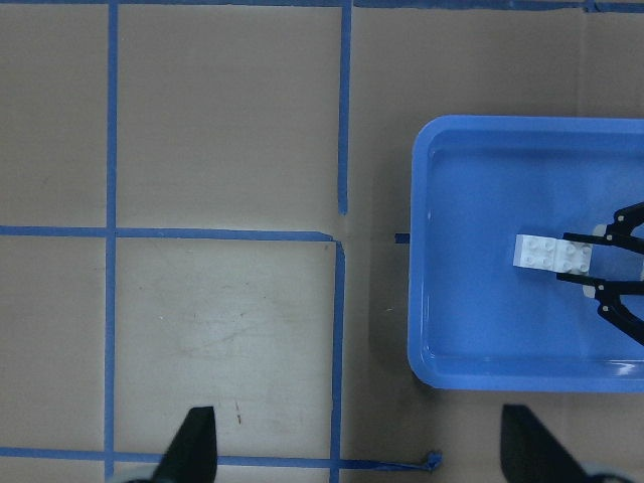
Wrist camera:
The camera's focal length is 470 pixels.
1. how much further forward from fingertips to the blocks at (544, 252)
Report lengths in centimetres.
30.4 centimetres more.
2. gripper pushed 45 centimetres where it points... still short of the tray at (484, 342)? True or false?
False.
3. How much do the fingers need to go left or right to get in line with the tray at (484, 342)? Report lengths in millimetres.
151 millimetres to the right, more or less.
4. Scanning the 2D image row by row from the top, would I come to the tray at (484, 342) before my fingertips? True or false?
True.
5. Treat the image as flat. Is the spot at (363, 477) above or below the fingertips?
The spot at (363, 477) appears below the fingertips in the image.
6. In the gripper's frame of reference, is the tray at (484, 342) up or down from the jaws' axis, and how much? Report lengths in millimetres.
It's 82 millimetres down in the gripper's frame.
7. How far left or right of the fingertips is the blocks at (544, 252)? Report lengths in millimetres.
Probably 202 millimetres to the right.
